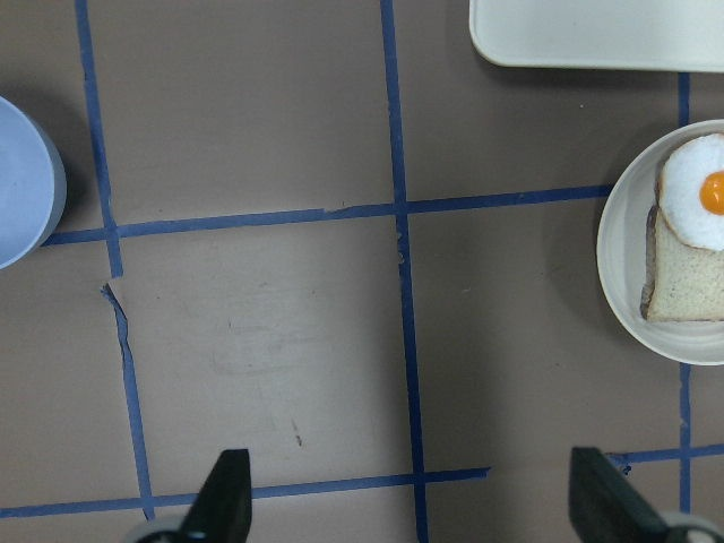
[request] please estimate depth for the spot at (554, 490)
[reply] Its depth is about 47.2 centimetres.
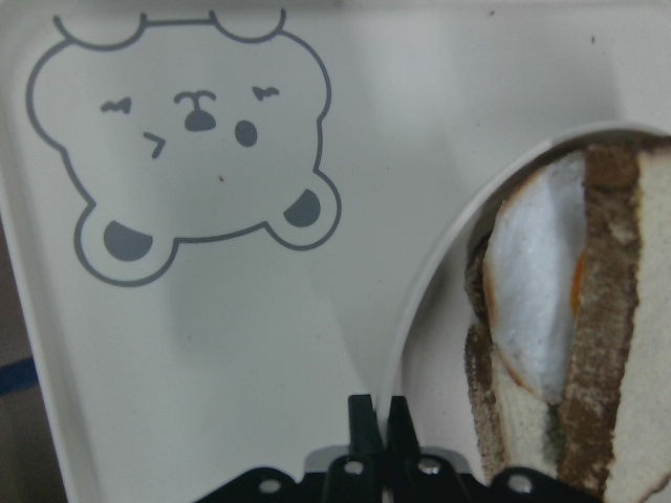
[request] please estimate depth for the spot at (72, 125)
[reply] Its depth is about 17.8 centimetres.
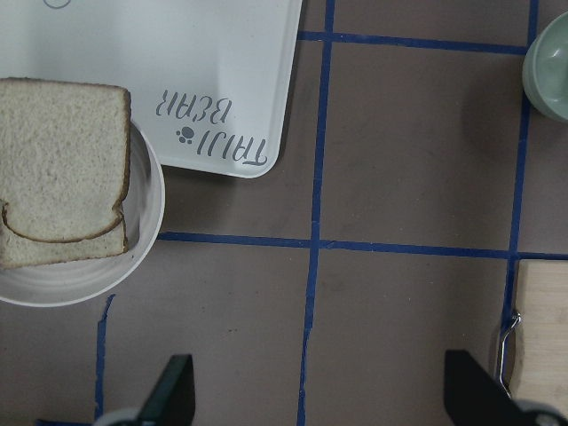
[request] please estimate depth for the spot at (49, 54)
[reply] Its depth is about 46.4 centimetres.
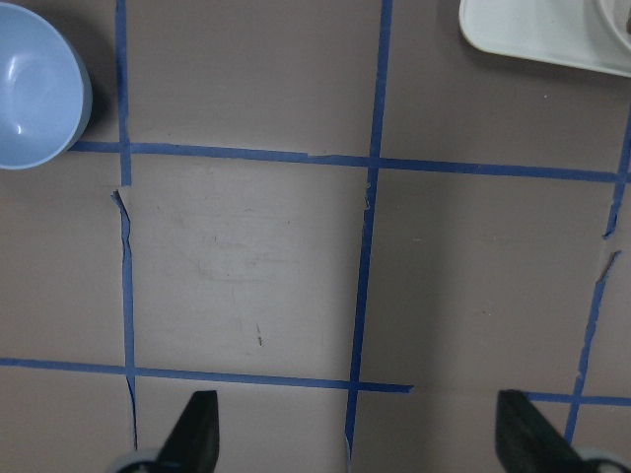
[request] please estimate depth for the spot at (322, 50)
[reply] Its depth is about 42.1 centimetres.
